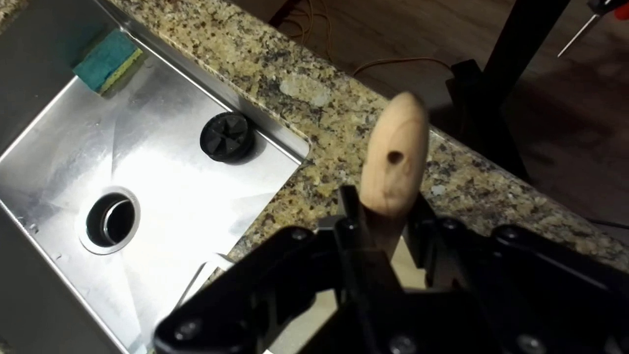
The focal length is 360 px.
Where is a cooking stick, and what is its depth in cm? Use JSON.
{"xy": [394, 132], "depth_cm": 14.5}
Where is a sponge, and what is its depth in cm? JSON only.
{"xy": [105, 61], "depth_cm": 64.8}
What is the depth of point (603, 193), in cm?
109.3
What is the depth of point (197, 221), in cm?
56.8
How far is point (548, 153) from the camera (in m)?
1.150
